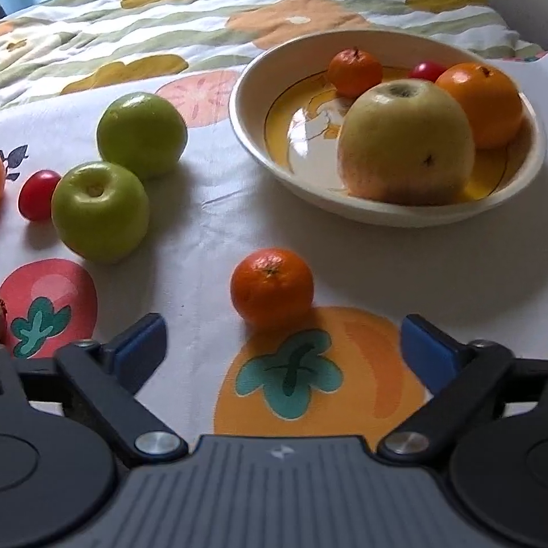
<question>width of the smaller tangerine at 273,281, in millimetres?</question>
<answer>36 millimetres</answer>
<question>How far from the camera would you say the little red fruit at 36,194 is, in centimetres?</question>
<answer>23.1 centimetres</answer>
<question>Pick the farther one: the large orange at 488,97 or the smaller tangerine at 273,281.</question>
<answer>the large orange</answer>
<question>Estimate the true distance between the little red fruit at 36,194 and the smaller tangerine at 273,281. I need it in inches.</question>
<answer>6.4 inches</answer>
